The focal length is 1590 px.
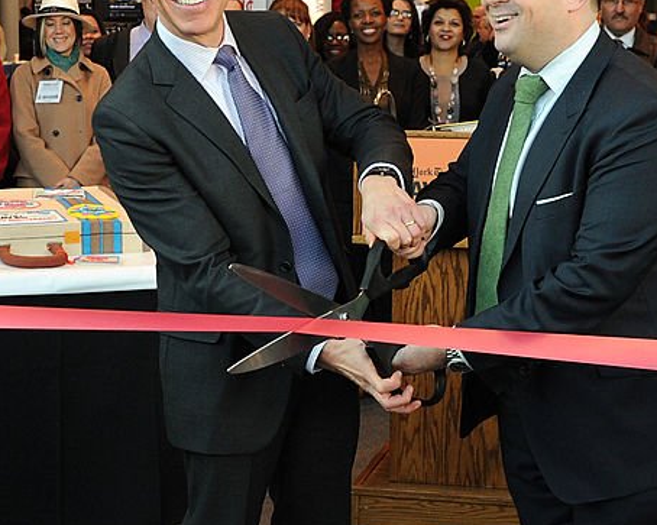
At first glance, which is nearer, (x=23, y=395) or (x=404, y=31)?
(x=23, y=395)

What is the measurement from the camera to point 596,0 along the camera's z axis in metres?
2.33

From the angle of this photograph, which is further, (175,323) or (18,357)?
(18,357)

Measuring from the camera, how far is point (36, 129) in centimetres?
615

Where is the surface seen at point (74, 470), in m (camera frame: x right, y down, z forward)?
(-0.63, 0.52, 3.95)

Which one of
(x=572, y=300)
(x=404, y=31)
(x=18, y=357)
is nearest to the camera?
(x=572, y=300)

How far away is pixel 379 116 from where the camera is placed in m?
2.77

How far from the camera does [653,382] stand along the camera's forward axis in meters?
2.30

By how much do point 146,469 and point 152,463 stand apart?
0.02 m

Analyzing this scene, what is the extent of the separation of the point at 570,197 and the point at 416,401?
15.8 inches

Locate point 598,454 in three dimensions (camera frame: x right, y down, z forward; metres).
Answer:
(0.40, 0.28, 2.32)

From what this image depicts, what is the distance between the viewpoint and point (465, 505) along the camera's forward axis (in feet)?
14.4

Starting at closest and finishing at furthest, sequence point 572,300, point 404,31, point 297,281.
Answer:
point 572,300 < point 297,281 < point 404,31

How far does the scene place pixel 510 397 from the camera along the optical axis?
8.08ft

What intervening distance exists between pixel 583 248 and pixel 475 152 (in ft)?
1.19

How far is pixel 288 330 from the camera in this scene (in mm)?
2432

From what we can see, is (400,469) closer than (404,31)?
Yes

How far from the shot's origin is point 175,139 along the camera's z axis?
253cm

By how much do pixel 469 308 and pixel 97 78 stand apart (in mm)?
3817

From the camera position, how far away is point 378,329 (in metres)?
2.41

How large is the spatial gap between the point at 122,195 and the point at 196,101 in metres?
0.19

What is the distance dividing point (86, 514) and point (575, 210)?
2.04 metres

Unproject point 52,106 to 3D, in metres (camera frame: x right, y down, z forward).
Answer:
(-1.04, -0.59, 6.13)
